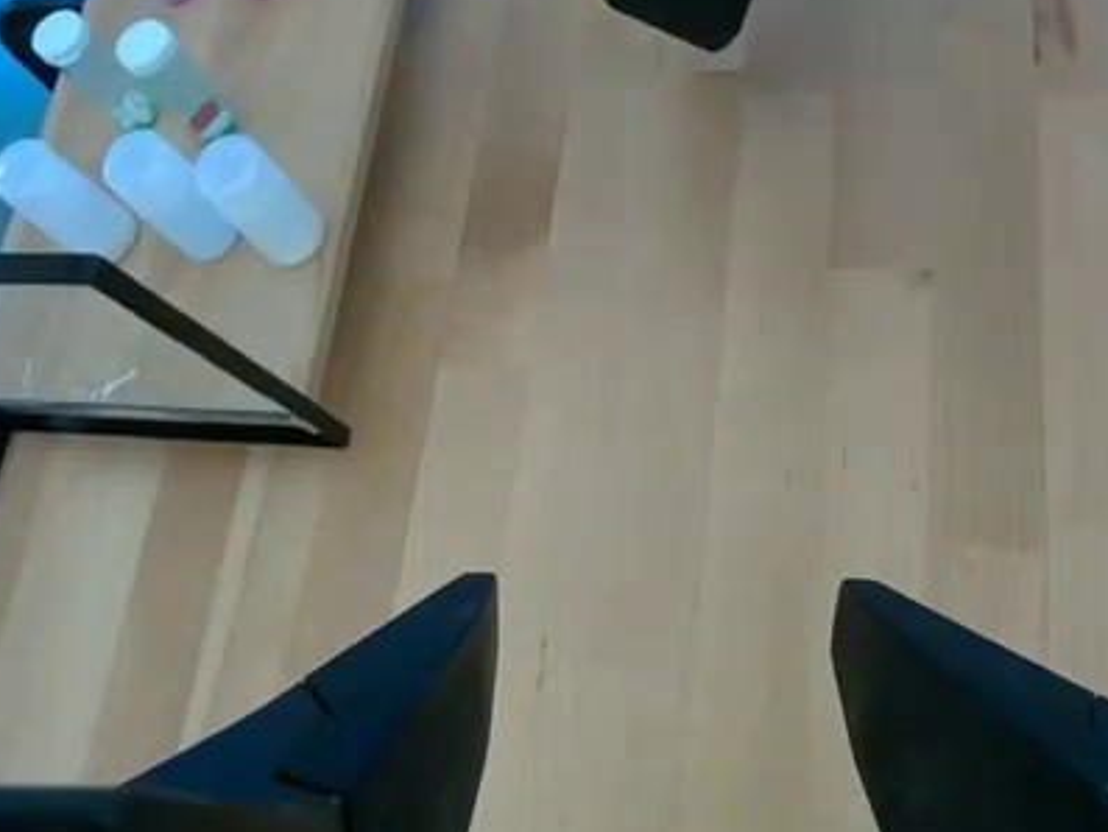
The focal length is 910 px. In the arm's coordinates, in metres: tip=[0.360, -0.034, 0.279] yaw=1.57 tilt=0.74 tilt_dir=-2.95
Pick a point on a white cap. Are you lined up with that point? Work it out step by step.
White cap: at (149, 40)
Going straight down, the gripper lands at: (736, 764)
Error right in the image ≈ -0.248 m
Error up in the image ≈ 0.315 m
Image right, in the arm's axes = (cos(yaw), sin(yaw)) = (cos(1.57), sin(1.57)) = (0.001, 1.000)
Image up, in the arm's axes = (-sin(yaw), cos(yaw)) = (-1.000, 0.001)
Move = error right × image right + error up × image up = -0.248 × (0.001, 1.000) + 0.315 × (-1.000, 0.001) = (-0.315, -0.248) m
New position = tip + move = (0.360, -0.034) + (-0.315, -0.248) = (0.045, -0.282) m
Distance to move = √((-0.315)² + (-0.248)²) = 0.401 m
Lined up (within 0.02 m)? 0.401 ≥ 0.02, so no
